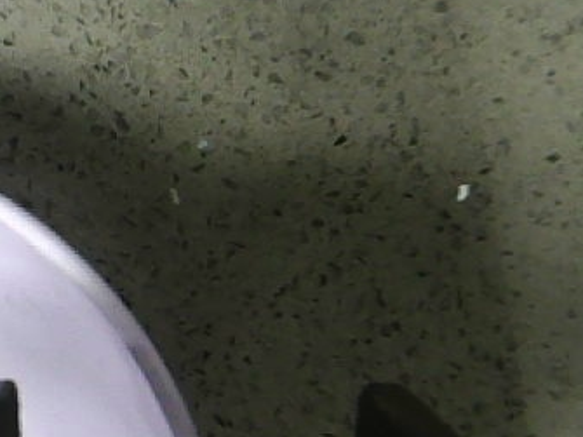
the surface at [93, 91] camera range (millimeters): 173
the surface at [129, 134] camera range (millimeters): 174
the surface at [237, 204] camera range (millimeters): 178
the surface at [491, 63] camera range (millimeters): 188
the surface at [183, 100] camera range (millimeters): 176
the surface at [470, 434] camera range (millimeters): 186
the surface at [550, 119] range from camera (millimeters): 190
